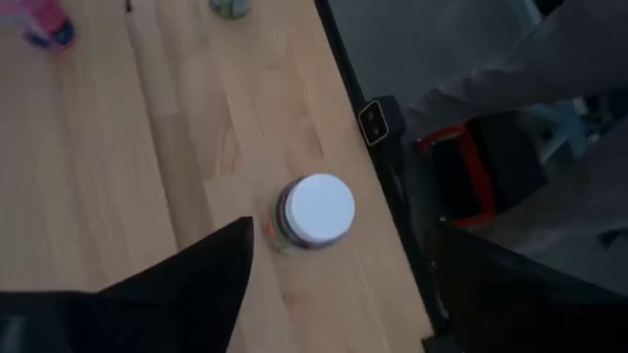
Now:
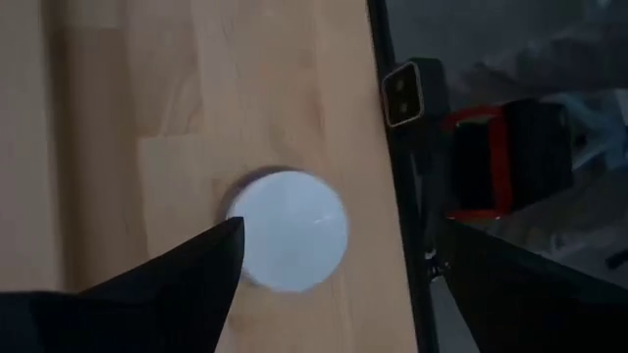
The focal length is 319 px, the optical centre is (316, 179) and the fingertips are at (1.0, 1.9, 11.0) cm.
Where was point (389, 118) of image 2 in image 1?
[367, 139]
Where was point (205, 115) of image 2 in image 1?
[243, 155]
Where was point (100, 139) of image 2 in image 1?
[179, 187]
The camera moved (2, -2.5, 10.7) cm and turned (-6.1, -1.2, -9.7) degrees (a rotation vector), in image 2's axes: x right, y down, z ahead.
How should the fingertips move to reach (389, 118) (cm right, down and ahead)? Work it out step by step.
In image 1: (367, 139)
Lens distortion: small
With the camera's turn undone = (367, 139) rotated by (6.1, 1.2, 9.7) degrees = (384, 114)
Shift in x = 384 - 389 = -5 px, too small to triangulate
Depth ≈ 27.0 cm
Right of the camera = (x - centre x) × depth / focal length = (389 - 316) × 27.0 / 319 = 6.2 cm
Down from the camera = (y - centre y) × depth / focal length = (118 - 179) × 27.0 / 319 = -5.2 cm
Offset = (right, down, depth) - fingertips = (6.2, -5.2, 27.0) - (1.0, 1.9, 11.0) = (5.2, -7.1, 16.0) cm
Would the fingertips close on that exact spot? no
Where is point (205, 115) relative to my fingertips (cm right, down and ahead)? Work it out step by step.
In image 1: (243, 155)
Lens distortion: small
With the camera's turn undone = (243, 155) rotated by (6.1, 1.2, 9.7) degrees = (257, 109)
Shift in x = 257 - 205 = 52 px
Pixels from centre = 257 - 316 = -59 px
Depth = (focal length × move right - pixels from centre × move ahead) / shift = (319 × 2 - (-59) × 10.7) / 52 = (638 - (-631.3)) / 52 = 1269.3 / 52 = 24.4 cm
Right of the camera = (x - centre x) × depth / focal length = (205 - 316) × 24.4 / 319 = -8.5 cm
Down from the camera = (y - centre y) × depth / focal length = (115 - 179) × 24.4 / 319 = -4.9 cm
Offset = (right, down, depth) - fingertips = (-8.5, -4.9, 24.4) - (1.0, 1.9, 11.0) = (-9.5, -6.8, 13.4) cm
Would the fingertips close on that exact spot? no
